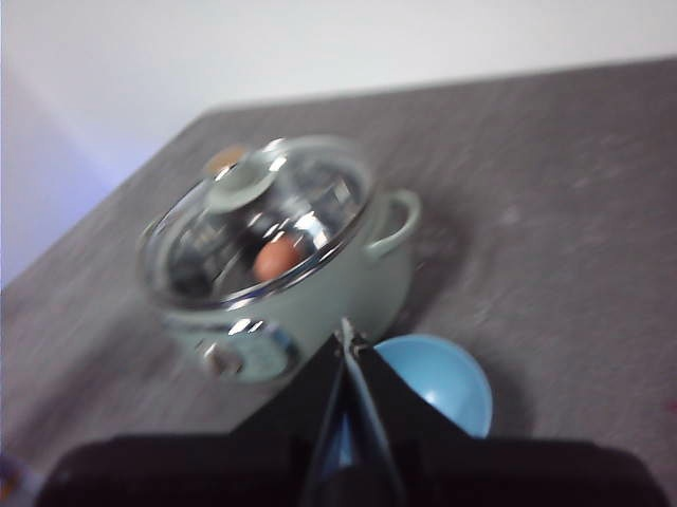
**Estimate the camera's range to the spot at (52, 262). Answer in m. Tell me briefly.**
The spot at (52, 262) is at a depth of 0.803 m.

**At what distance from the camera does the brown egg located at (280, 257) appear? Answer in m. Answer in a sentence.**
The depth of the brown egg located at (280, 257) is 0.474 m.

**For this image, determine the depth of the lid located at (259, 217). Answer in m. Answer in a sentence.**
From the lens, the lid located at (259, 217) is about 0.532 m away.

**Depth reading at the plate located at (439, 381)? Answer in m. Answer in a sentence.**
Along the camera's viewing axis, the plate located at (439, 381) is 0.386 m out.

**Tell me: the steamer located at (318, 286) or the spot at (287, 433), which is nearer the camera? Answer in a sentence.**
Of the steamer located at (318, 286) and the spot at (287, 433), the lower depth value goes to the spot at (287, 433).

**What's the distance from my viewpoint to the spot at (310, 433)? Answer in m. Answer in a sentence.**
The camera sees the spot at (310, 433) at a depth of 0.078 m.

